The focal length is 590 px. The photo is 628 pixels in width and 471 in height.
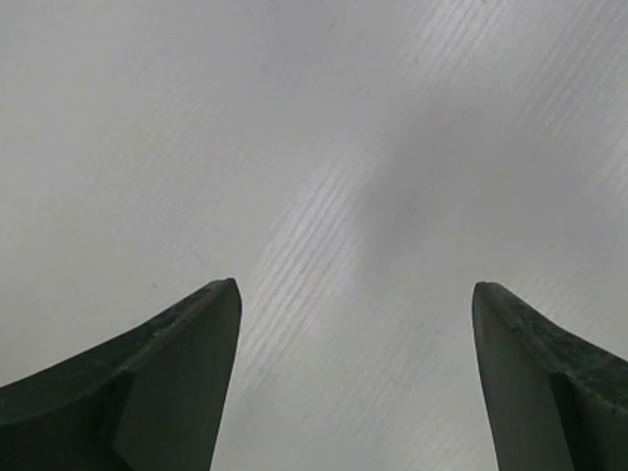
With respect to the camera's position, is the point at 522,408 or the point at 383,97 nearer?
the point at 522,408

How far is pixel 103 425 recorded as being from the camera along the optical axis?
0.082 metres

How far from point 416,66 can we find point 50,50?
18.5 centimetres

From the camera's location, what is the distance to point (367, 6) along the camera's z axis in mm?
276

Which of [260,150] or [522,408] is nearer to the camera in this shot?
[522,408]

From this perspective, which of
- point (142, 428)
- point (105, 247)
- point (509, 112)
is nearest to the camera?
point (142, 428)

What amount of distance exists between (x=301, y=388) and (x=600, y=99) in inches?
8.02

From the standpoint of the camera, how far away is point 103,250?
314mm

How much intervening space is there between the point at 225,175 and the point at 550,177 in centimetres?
15.9

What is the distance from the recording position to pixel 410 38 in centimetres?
27.3

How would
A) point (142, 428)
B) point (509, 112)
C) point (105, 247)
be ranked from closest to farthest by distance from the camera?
point (142, 428) < point (509, 112) < point (105, 247)

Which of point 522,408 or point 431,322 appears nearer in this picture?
point 522,408

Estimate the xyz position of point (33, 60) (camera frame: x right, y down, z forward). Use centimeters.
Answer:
(-14.1, -8.9, 31.0)

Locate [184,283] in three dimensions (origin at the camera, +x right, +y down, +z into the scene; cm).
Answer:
(-6.5, 2.4, 30.7)

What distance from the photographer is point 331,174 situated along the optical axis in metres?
0.287

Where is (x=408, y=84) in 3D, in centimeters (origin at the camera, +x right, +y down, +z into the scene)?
(4.6, -7.2, 27.6)

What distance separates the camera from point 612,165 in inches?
10.33

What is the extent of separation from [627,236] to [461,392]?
11.1 cm

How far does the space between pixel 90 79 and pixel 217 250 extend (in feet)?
0.351

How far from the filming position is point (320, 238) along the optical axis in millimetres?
292

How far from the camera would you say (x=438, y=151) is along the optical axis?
0.277m

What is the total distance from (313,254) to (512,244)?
9.8cm

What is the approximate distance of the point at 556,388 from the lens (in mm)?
79
